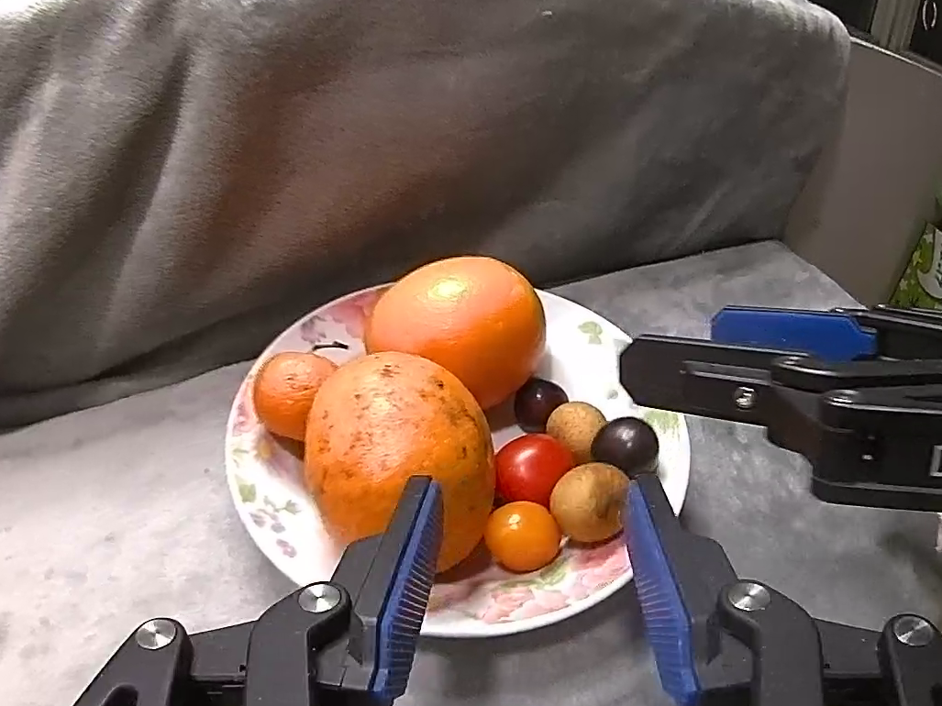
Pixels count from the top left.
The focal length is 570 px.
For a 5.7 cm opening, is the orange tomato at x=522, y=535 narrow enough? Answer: yes
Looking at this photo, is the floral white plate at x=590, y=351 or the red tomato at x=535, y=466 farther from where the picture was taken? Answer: floral white plate
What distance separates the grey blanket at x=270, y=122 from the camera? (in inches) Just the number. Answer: 7.8
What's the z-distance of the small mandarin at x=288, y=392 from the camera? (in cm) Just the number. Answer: 18.4
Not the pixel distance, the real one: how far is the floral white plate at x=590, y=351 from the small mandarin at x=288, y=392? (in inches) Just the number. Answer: 5.4
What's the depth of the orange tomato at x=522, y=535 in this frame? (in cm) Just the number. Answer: 17.4
